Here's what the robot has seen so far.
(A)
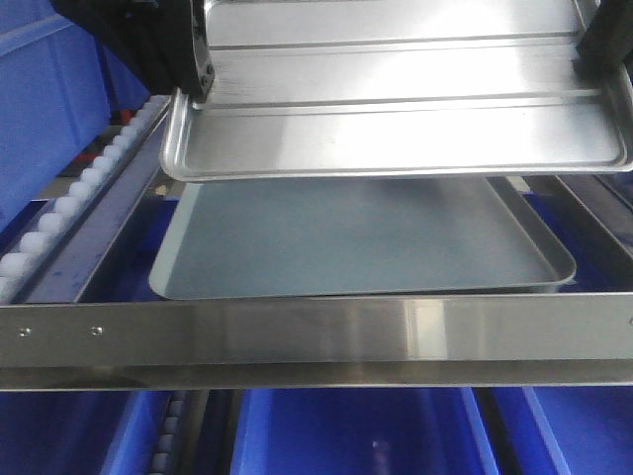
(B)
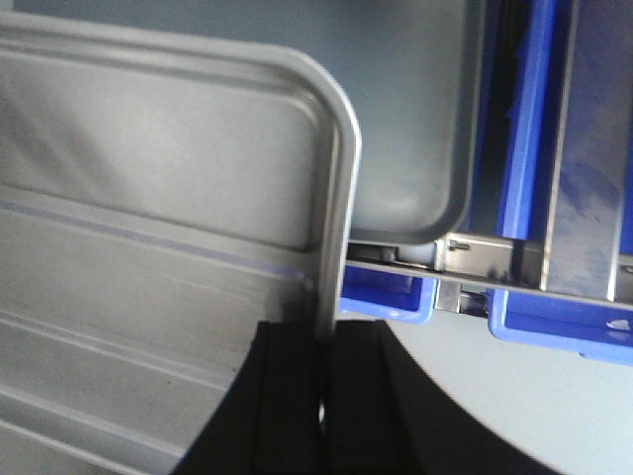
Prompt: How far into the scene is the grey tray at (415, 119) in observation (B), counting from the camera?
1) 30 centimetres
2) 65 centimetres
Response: 1

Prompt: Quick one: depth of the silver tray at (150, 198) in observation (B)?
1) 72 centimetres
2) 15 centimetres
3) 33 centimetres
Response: 2

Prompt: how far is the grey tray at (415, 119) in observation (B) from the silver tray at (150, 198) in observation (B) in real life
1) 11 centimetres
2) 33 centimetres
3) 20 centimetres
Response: 3

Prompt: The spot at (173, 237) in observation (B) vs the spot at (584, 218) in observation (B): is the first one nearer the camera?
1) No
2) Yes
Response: 2

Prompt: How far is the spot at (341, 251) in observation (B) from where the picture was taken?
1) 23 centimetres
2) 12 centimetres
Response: 2

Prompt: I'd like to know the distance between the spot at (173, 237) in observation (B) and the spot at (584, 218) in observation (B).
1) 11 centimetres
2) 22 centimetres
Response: 2

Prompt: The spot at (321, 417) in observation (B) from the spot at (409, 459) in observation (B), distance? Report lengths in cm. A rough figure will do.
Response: 2 centimetres

